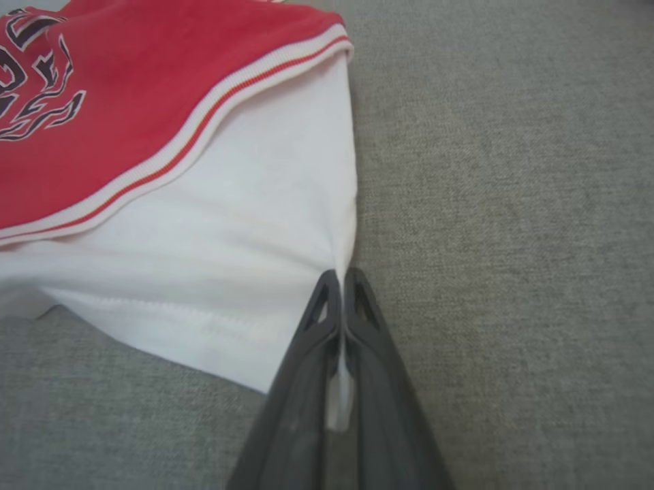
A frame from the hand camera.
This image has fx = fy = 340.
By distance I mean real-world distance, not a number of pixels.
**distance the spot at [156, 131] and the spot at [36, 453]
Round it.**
12 cm

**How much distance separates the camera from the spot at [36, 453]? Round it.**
9 cm

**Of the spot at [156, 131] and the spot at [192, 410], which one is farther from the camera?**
The spot at [156, 131]

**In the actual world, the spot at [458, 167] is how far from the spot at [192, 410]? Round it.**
11 cm

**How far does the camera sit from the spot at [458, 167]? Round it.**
11 cm

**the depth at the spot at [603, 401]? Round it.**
7 cm

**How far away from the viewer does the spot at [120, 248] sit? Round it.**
13 cm

